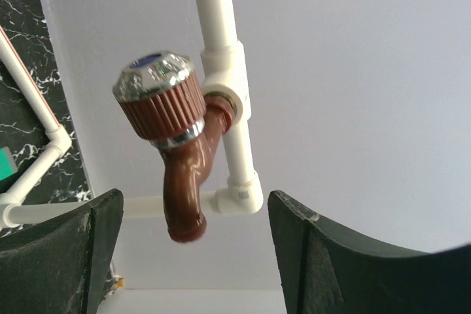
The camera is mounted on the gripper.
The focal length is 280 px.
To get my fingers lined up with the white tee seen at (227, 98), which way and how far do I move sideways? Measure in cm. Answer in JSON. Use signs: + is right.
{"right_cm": 2.1}
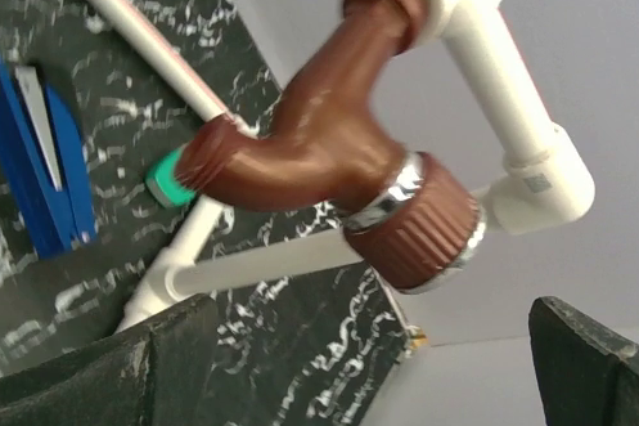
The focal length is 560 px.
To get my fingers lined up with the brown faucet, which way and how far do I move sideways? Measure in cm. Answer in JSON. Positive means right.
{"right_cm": -1.1}
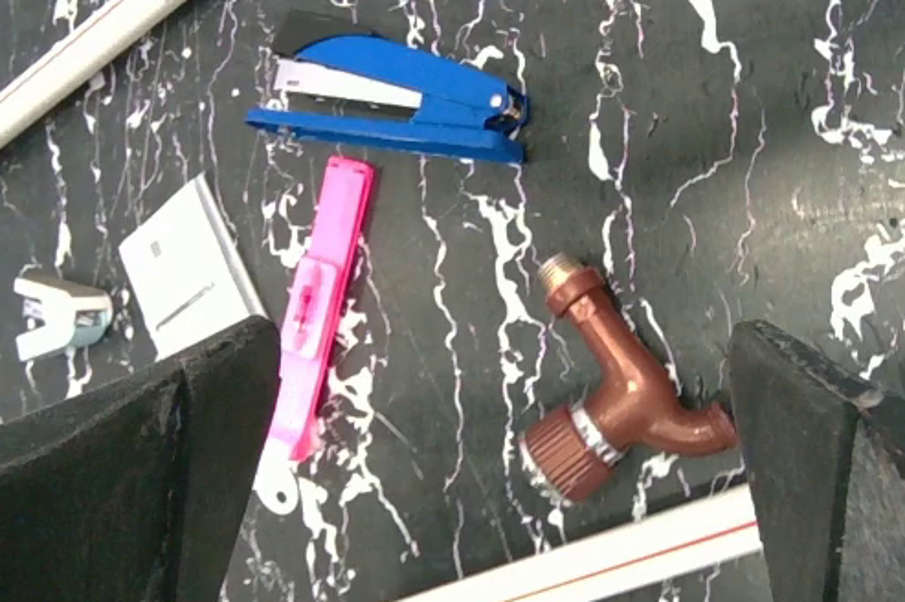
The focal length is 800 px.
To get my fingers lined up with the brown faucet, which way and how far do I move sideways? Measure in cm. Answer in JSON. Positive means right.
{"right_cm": 4.1}
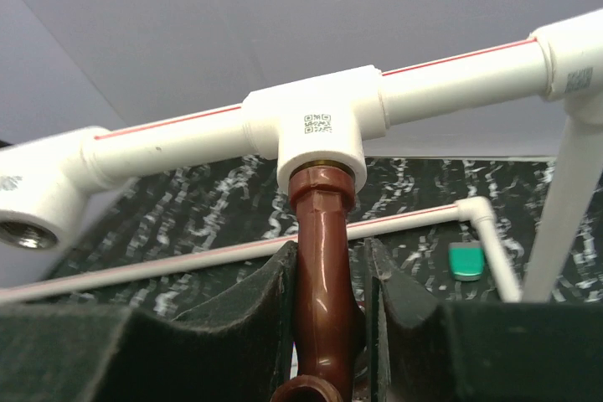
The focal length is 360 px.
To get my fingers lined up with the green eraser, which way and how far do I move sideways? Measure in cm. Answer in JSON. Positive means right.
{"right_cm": 16.9}
